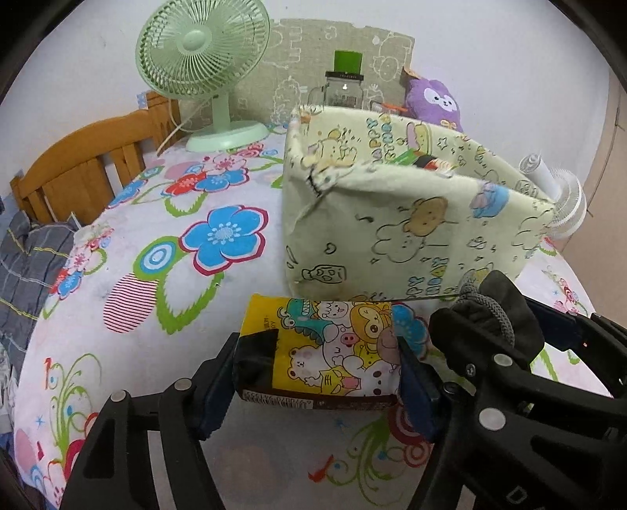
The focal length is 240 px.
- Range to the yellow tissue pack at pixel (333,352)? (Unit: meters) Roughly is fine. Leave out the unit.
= 0.10
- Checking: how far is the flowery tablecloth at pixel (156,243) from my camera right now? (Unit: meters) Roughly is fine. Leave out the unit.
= 0.20
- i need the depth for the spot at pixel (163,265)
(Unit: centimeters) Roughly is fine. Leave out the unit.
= 18
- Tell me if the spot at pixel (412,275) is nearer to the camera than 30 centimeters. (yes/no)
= yes
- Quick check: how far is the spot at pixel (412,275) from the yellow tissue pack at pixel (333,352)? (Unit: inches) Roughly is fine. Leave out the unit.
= 3
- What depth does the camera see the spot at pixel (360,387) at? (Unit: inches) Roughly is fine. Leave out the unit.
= 4
